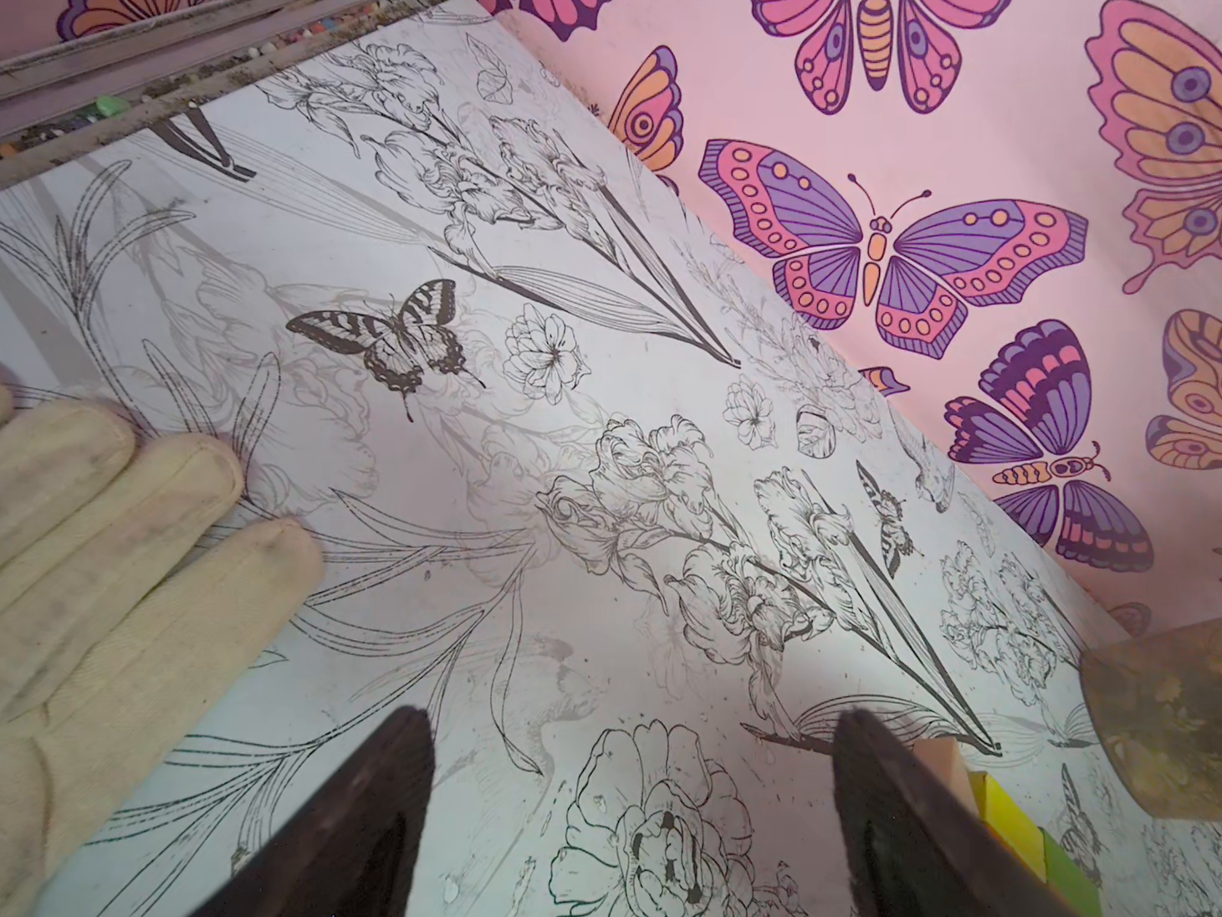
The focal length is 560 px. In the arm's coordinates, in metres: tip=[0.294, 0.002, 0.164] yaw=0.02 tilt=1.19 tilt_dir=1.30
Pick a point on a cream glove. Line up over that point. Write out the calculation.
Cream glove: pixel (42, 677)
Where the gripper would land: (382, 801)
Error right in the picture: about -0.101 m
Error up in the picture: about 0.022 m
Picture right, in the arm's axes = (cos(yaw), sin(yaw)) = (cos(0.02), sin(0.02)) = (1.000, 0.020)
Picture up, in the arm's axes = (-sin(yaw), cos(yaw)) = (-0.020, 1.000)
Move = error right * picture right + error up * picture up = -0.101 * (1.000, 0.020) + 0.022 * (-0.020, 1.000) = (-0.101, 0.020) m
New position = tip + move = (0.294, 0.002) + (-0.101, 0.020) = (0.193, 0.022) m
Length of the move = sqrt((-0.101)^2 + 0.020^2) = 0.103 m
Lined up already (within 0.02 m)? 0.103 >= 0.02, so no
